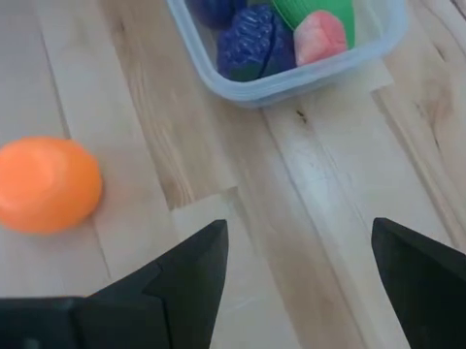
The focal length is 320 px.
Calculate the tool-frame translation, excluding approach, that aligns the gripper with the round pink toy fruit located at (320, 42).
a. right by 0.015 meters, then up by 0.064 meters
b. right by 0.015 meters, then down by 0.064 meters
a. right by 0.015 meters, then up by 0.064 meters
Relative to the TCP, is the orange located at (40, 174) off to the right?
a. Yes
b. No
b. No
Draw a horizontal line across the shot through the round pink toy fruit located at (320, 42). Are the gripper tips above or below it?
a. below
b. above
a. below
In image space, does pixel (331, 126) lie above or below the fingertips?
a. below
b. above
b. above
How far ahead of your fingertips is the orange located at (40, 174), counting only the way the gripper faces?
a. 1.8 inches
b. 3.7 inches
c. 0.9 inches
a. 1.8 inches
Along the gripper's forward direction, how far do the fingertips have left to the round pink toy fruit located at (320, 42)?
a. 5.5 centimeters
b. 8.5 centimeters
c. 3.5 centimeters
b. 8.5 centimeters
